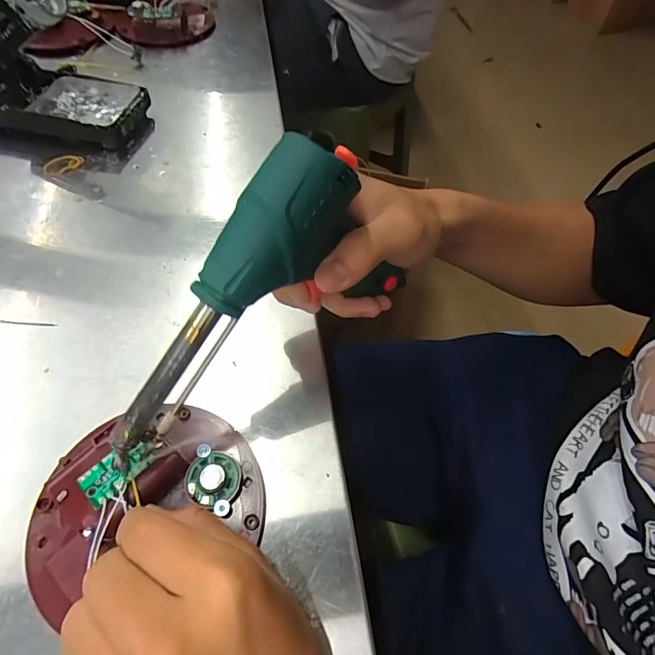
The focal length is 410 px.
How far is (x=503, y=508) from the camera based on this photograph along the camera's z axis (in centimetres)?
38.4

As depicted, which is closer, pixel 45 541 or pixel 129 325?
pixel 45 541

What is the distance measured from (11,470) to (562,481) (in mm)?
369

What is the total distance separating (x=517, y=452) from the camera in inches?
15.53

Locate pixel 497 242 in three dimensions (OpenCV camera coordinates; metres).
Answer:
(0.133, -0.066, 0.318)

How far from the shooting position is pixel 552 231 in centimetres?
34.6

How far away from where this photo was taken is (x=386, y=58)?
878mm

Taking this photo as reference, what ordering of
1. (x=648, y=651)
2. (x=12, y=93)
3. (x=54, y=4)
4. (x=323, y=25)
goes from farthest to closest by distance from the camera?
(x=323, y=25) > (x=12, y=93) > (x=54, y=4) > (x=648, y=651)

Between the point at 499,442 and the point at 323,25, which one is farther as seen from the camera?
the point at 323,25

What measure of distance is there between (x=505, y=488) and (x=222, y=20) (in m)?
0.69

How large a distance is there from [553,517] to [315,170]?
29.6 cm

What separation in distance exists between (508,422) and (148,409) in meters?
0.34

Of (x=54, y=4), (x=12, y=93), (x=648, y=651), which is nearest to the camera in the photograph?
(x=648, y=651)

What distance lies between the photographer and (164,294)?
1.016ft

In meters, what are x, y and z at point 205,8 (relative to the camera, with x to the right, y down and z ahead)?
(-0.175, -0.457, 0.583)

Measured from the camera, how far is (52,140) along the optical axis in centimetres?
40.7

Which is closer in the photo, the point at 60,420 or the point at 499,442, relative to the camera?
the point at 60,420

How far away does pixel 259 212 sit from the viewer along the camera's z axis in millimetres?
173

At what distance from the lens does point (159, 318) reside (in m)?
0.30

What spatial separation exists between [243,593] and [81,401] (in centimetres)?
18.2

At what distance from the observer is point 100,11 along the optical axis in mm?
533

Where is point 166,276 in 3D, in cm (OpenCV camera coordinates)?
(-12.6, -4.0, 31.8)

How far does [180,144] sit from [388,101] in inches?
30.59
